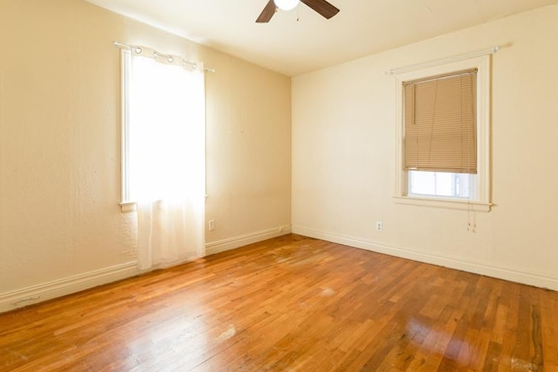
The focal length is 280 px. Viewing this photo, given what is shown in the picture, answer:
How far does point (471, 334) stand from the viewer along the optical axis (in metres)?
1.99

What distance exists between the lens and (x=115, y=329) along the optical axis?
1.99 m

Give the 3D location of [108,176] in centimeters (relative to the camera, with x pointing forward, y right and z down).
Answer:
(273, -167, -10)

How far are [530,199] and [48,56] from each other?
459 cm

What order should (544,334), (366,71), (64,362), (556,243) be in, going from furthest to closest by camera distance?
(366,71) > (556,243) > (544,334) > (64,362)

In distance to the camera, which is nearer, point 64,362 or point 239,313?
point 64,362

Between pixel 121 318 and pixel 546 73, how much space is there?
14.0 feet

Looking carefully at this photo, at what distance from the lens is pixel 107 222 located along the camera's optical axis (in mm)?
2751

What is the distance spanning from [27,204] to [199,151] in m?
1.68

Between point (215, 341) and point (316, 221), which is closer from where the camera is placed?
point (215, 341)

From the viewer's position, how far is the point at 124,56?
109 inches

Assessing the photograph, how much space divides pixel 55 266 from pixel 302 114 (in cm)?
372

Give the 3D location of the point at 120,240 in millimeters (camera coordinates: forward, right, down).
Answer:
(2851, -1618, 557)

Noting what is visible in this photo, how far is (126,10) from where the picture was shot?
2.66 metres

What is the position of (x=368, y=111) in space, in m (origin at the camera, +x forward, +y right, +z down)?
(3.86, 1.22, -1.01)

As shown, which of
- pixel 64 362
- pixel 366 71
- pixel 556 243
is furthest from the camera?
pixel 366 71

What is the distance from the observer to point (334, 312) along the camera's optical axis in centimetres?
226

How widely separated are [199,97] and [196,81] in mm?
184

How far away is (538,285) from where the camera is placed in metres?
2.77

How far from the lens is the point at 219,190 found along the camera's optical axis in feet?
12.4

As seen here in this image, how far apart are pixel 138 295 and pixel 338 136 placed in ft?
10.6

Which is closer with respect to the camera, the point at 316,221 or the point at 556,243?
the point at 556,243

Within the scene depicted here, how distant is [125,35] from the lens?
2.77 metres
